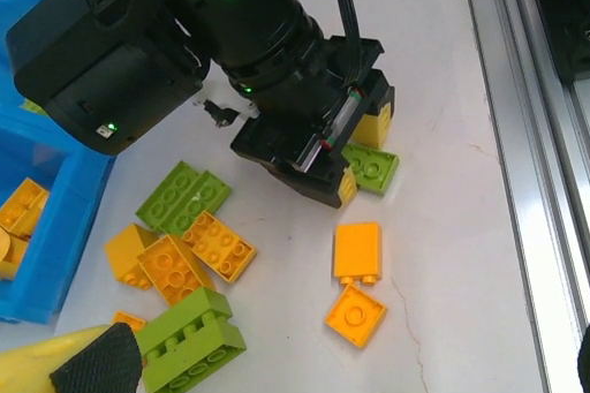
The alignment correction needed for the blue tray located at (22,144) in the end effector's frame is 28.7cm to the left and 6.9cm down.
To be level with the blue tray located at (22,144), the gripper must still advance 29.1cm.
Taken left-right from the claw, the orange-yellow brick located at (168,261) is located 14.2cm to the left.
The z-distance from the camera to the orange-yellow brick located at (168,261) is 34.6cm.
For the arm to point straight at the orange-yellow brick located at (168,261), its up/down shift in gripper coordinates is 13.4cm down.
